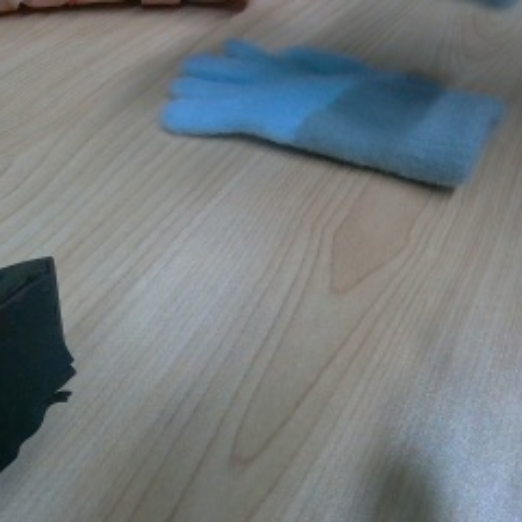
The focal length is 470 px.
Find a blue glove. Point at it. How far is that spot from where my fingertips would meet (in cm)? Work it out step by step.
Where the fingertips would meet: at (290, 292), depth: about 11.4 cm
Blue glove: at (303, 98), depth: about 19.1 cm
Ahead = object depth - fingertip depth = 19.1 - 11.4 = 7.7 cm
Right of the fingertips: about 1.2 cm
Down from the fingertips: about -7.3 cm
Total distance = sqrt(ahead^2 + right^2 + down^2) = sqrt(7.7^2 + 1.2^2 + (-7.3)^2) = 10.7 cm
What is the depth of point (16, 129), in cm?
19.3
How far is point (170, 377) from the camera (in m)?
0.12
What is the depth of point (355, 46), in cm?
25.1
